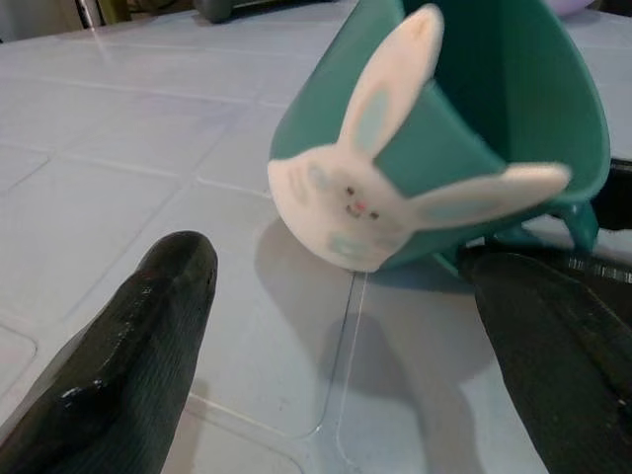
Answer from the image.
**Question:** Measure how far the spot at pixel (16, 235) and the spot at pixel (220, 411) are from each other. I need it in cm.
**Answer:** Measured in 3D, the distance from the spot at pixel (16, 235) to the spot at pixel (220, 411) is 15.2 centimeters.

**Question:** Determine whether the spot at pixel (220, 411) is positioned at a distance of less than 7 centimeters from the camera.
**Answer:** no

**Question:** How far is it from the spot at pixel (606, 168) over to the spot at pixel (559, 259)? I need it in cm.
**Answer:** A straight line from the spot at pixel (606, 168) to the spot at pixel (559, 259) would be 2.8 centimeters long.

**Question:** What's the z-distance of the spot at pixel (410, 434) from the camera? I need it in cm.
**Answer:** The depth at the spot at pixel (410, 434) is 11.7 centimeters.

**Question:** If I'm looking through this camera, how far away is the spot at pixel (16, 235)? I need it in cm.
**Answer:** From where the picture was taken, the spot at pixel (16, 235) is about 19.9 centimeters away.

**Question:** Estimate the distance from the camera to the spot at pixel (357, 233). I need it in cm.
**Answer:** The distance between the lens and the spot at pixel (357, 233) is 12.5 centimeters.

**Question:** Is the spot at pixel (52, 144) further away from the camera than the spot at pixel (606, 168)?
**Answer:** yes

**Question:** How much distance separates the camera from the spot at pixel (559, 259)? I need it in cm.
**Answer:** From where the picture was taken, the spot at pixel (559, 259) is about 11.6 centimeters away.

